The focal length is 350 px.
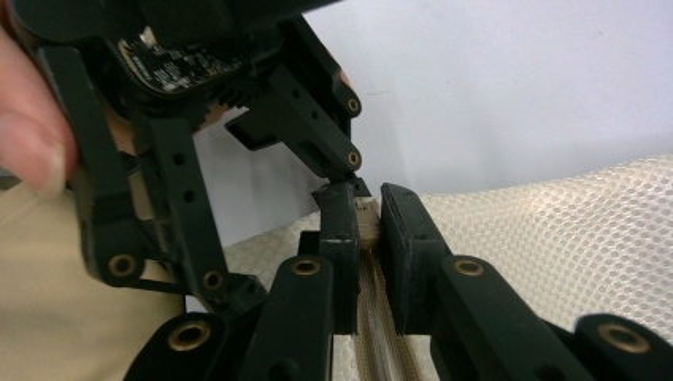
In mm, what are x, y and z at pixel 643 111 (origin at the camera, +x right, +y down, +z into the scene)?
(174, -45, 193)

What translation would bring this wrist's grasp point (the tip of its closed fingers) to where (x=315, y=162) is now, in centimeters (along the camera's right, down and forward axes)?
(-1.7, -2.0, 3.1)

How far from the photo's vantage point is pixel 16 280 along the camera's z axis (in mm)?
184

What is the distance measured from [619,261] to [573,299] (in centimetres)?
2.3

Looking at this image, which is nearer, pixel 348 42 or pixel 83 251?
pixel 83 251

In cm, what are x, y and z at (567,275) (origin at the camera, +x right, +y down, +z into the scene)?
(9.5, 3.4, 13.9)

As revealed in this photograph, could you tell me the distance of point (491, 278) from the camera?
0.065 metres

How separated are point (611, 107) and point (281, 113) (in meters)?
0.190

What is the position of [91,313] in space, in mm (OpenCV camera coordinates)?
(-142, 71, 199)

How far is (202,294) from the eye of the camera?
84 millimetres

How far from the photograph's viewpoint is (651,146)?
0.609 ft

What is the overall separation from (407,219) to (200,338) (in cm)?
4.9

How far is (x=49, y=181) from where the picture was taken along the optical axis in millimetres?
78

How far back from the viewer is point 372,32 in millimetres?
214

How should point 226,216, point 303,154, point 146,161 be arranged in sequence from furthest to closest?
point 226,216 → point 303,154 → point 146,161

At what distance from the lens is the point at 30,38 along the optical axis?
76mm

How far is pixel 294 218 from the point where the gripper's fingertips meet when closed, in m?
0.072

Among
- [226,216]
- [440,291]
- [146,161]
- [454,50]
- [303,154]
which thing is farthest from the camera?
[454,50]

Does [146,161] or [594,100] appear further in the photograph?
[594,100]

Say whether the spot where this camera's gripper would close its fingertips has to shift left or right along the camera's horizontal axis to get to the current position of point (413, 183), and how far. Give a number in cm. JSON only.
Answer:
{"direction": "right", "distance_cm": 3.2}

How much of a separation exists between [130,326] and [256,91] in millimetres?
175

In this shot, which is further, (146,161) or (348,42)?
(348,42)

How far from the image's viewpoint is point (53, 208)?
0.676 feet

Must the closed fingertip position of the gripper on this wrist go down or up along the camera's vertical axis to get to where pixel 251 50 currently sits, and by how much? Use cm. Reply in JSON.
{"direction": "up", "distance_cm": 5.4}

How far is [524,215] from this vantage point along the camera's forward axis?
14.5 cm

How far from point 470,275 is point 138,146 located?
8.9 centimetres

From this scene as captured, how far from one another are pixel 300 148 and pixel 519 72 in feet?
0.488
